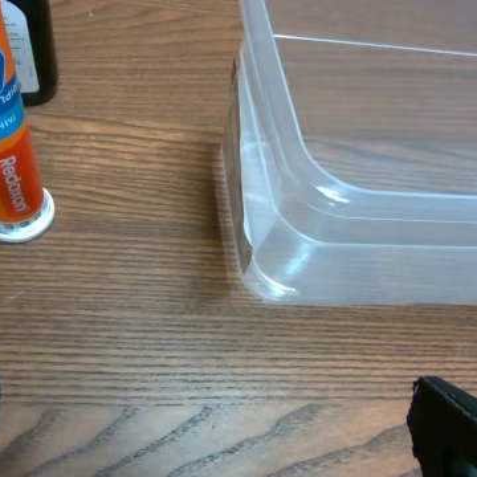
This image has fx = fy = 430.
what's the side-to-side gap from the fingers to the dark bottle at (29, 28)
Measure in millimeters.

Looks like 85 mm left.

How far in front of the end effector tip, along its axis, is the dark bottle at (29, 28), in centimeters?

Something like 16 cm.

